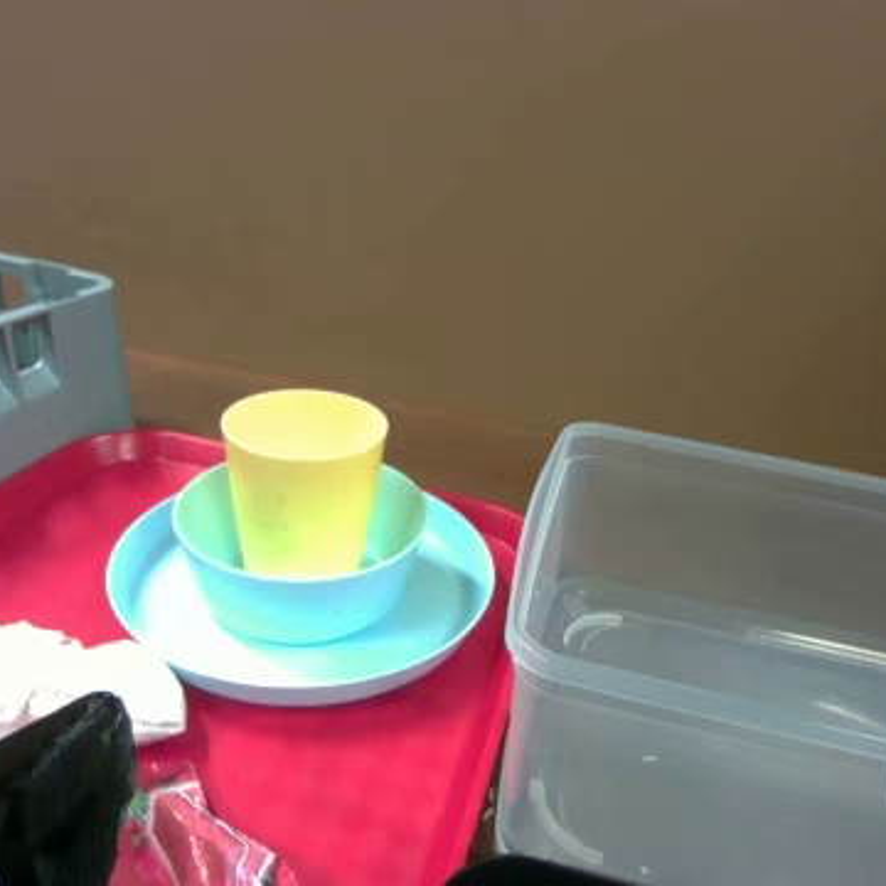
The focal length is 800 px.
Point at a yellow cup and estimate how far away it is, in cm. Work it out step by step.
Location: (303, 434)
Edges: (232, 482), (377, 482)
Apparent size = 377 - 232 = 145 px
True size ~ 6.3 cm
Depth = focal length * true size / apparent size = 800 * 6.3 / 145 = 34.8 cm
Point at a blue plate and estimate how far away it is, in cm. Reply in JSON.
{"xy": [335, 673], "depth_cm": 34.3}
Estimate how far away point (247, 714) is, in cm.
32.8
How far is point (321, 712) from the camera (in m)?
0.34
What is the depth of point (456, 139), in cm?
55.9
